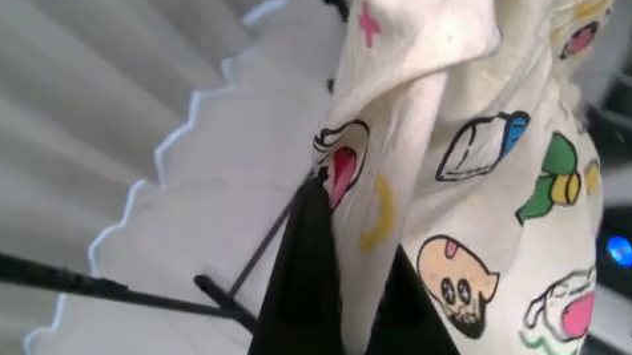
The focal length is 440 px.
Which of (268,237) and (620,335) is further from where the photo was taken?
(268,237)

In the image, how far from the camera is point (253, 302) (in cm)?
118.0

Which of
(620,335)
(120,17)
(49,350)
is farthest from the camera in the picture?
(49,350)

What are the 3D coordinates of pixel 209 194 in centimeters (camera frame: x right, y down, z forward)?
(-34.4, 5.8, 138.5)

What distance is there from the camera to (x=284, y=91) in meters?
1.445

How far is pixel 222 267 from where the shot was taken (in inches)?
49.61

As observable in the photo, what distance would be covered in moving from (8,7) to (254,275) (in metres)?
0.888

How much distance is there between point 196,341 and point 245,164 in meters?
0.555

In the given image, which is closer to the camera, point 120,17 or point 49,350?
point 120,17

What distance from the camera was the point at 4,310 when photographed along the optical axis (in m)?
1.265

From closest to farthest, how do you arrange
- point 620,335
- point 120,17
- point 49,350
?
point 620,335 < point 120,17 < point 49,350

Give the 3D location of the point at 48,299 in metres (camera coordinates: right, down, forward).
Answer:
(-0.892, 0.409, 1.371)

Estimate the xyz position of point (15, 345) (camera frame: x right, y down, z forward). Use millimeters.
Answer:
(-996, 555, 1344)

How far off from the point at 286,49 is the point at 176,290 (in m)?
0.879

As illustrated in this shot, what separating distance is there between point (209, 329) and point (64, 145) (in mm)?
673

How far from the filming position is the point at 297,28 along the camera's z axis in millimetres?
1533

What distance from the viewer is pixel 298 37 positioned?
1512mm

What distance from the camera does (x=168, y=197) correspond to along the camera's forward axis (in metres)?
1.438

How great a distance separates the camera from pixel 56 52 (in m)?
1.096

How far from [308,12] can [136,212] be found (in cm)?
91.4

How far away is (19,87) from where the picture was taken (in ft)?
3.473

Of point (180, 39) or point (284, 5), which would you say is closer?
point (180, 39)

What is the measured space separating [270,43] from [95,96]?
61.8 cm
